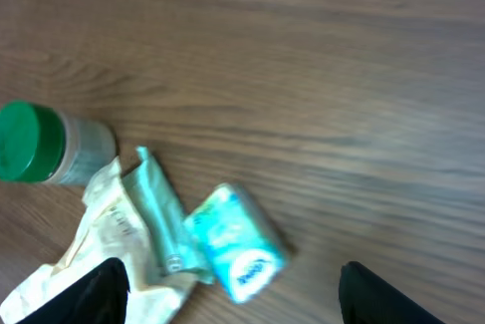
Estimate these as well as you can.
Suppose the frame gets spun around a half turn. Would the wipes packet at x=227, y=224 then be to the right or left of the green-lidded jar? left
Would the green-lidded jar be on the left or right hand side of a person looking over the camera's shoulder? left
